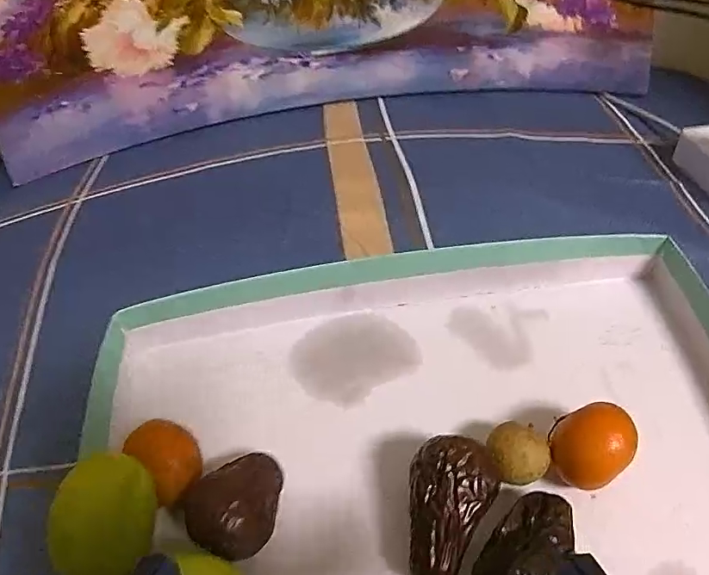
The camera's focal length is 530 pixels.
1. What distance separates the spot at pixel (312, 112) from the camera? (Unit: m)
0.413 m.
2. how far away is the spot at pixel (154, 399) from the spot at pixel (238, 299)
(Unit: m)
0.063 m.
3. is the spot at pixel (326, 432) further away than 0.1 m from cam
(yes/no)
Yes.
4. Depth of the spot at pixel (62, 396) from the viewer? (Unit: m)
0.246 m.
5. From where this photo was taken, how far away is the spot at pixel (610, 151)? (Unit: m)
0.355 m.
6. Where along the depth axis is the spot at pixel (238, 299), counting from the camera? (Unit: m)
0.250 m.
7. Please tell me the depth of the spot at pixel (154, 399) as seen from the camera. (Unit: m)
0.236 m.
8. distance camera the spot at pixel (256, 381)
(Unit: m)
0.238 m.
